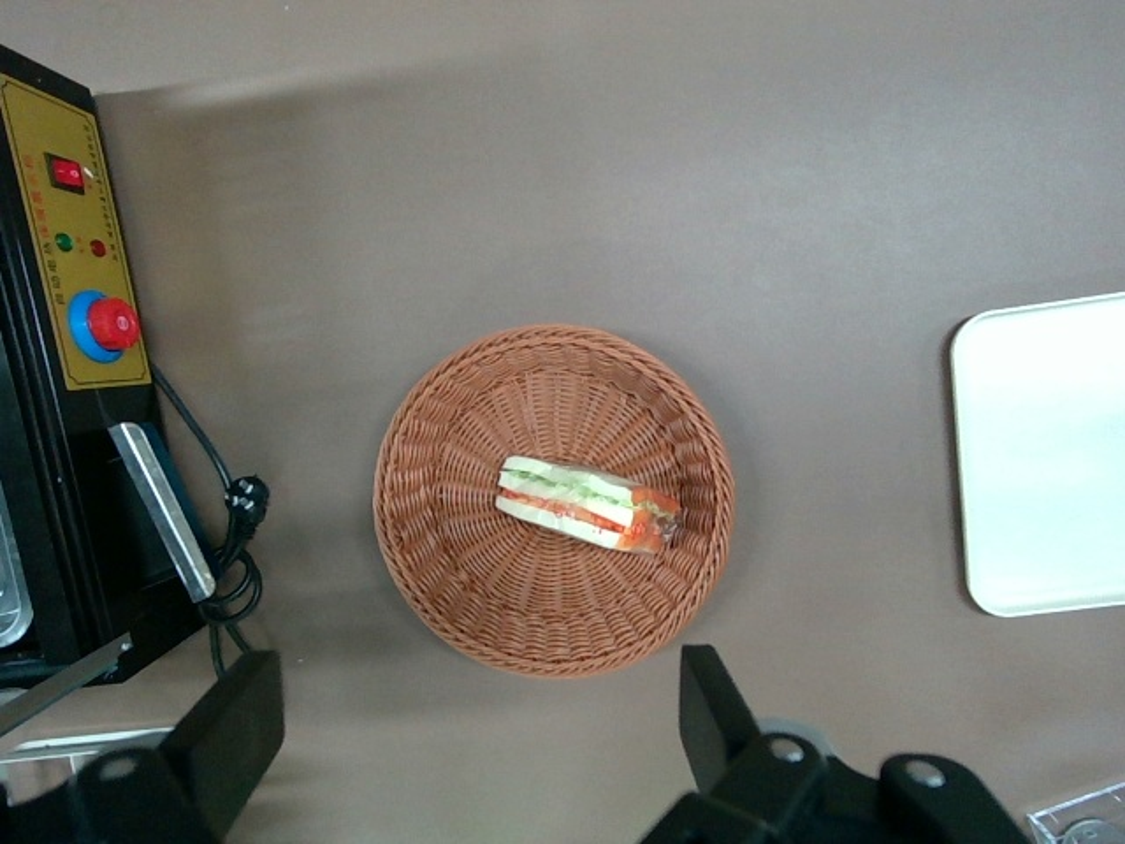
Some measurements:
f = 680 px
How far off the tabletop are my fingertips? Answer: The tips are 17.3 in up.
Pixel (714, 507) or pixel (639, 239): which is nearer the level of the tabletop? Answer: It's pixel (639, 239).
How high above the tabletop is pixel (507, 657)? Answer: Its height is 2.2 in.
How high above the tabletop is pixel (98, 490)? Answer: It's 4.2 in up.
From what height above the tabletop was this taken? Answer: It's 23.4 in up.
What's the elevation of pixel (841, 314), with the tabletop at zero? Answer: Its height is 0.0 in.
